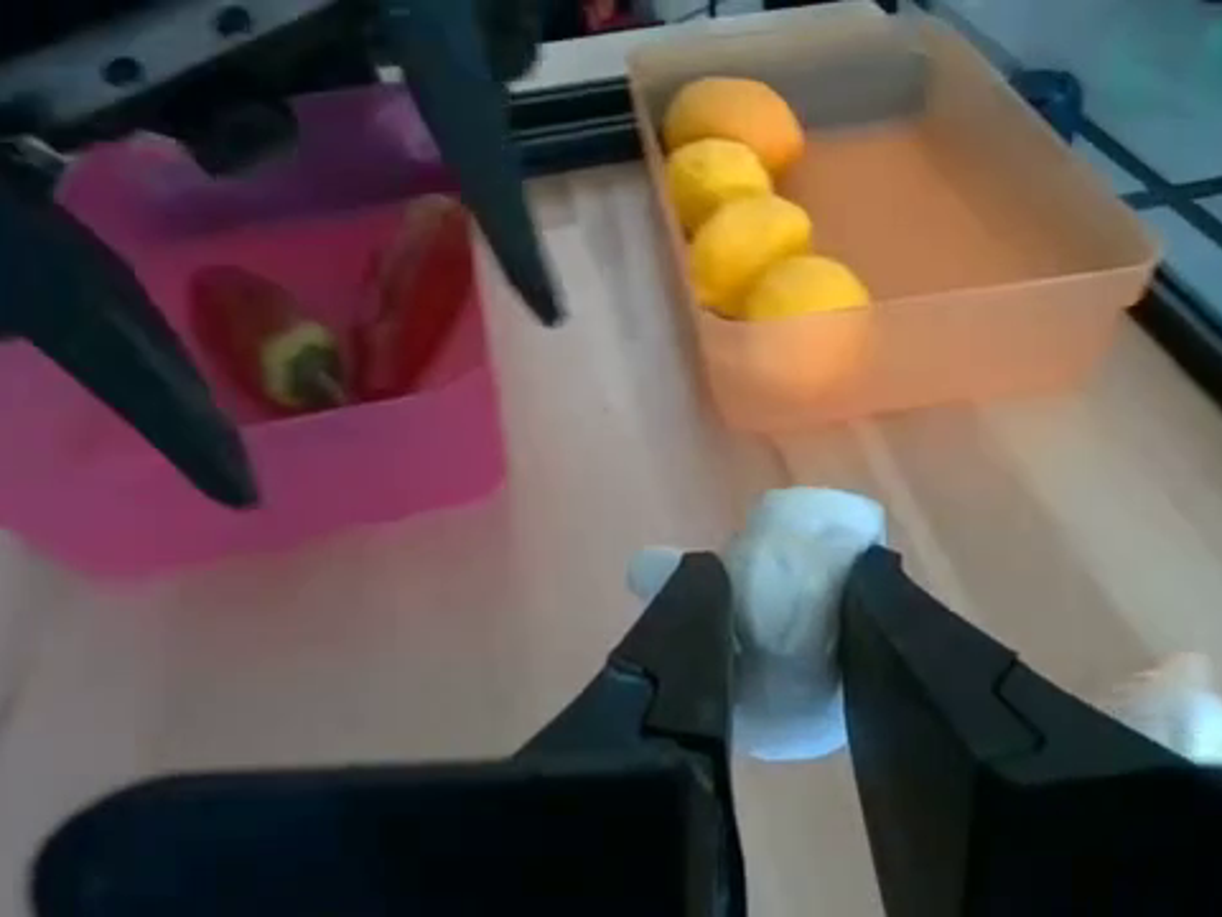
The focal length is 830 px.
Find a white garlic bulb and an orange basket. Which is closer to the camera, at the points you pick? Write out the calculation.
White garlic bulb: pixel (795, 584), depth: about 9.8 cm
Orange basket: pixel (1011, 243), depth: about 42.0 cm
Depths: 9.8 < 42.0
Answer: white garlic bulb
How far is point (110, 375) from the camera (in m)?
0.114
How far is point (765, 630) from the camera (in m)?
0.097
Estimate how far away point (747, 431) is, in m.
0.353
